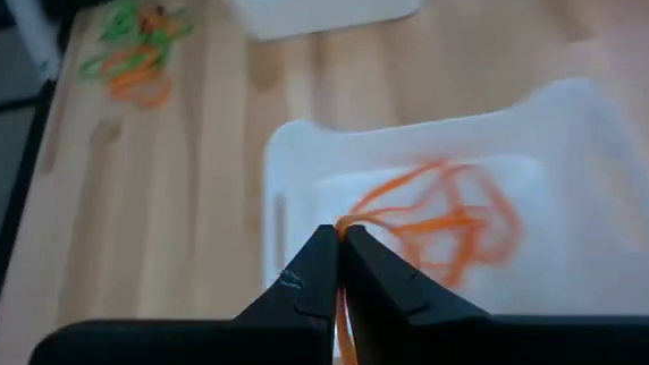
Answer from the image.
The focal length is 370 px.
* **range to point column 315, row 220:** 29.0 centimeters
* **point column 19, row 6 distance from lens:** 39.0 centimeters
* **point column 614, row 273 depth (from camera):** 24.2 centimeters
